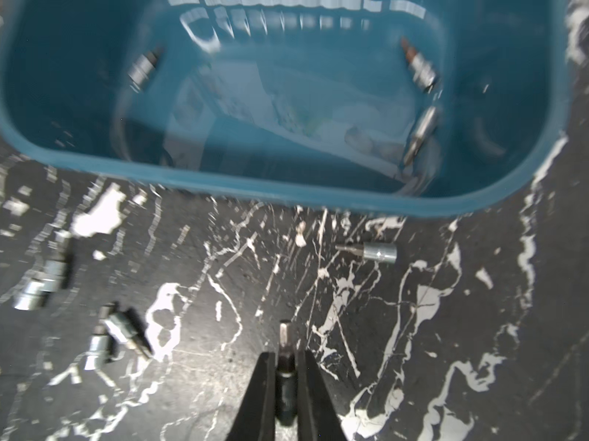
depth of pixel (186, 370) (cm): 14.7
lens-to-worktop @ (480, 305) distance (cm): 14.4
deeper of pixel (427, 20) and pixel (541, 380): pixel (427, 20)
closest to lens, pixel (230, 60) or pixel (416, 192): pixel (416, 192)
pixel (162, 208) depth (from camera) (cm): 16.5
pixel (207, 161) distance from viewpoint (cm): 16.6
